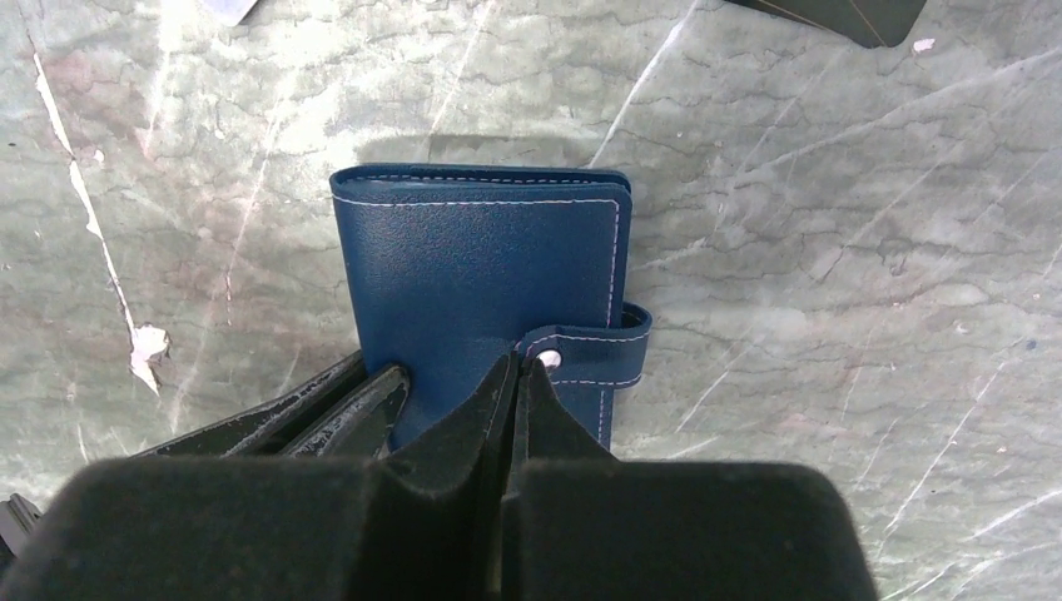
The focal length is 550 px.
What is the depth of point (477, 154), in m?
0.142
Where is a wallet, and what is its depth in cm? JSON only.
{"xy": [485, 247], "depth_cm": 14.1}
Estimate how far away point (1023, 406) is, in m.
0.180
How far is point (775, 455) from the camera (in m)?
0.198
